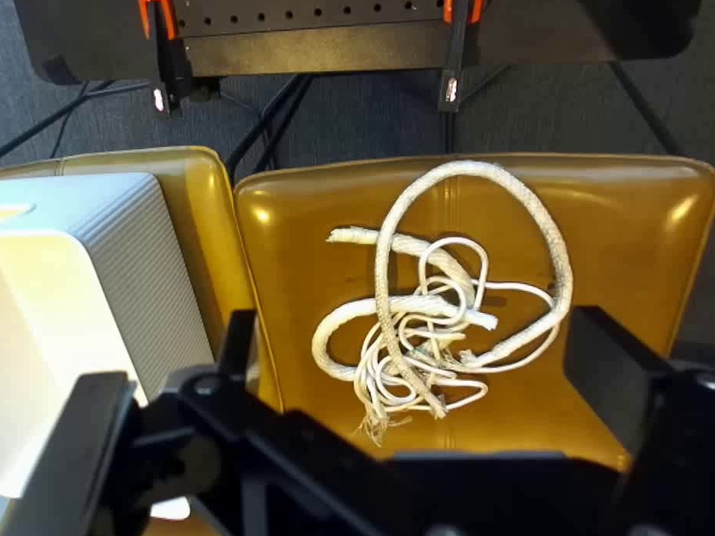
1. How far into the scene is the tan chair located at [631, 245], counting from the camera?
22.4 inches
2. Do you think the spot at [182, 356] or the spot at [330, 115] is closer to the camera?
the spot at [182, 356]
3. Quick sanity check: the spot at [595, 151] more than 100 inches out from the camera? (yes/no)
no
4. Please report the distance between the lens and the spot at [442, 470].
3.7 inches
5. Is the spot at [432, 165] further back in the scene than the spot at [624, 99]? (yes/no)
no
6. distance the spot at [182, 356] and the tan chair located at [631, 245]
18.9 inches
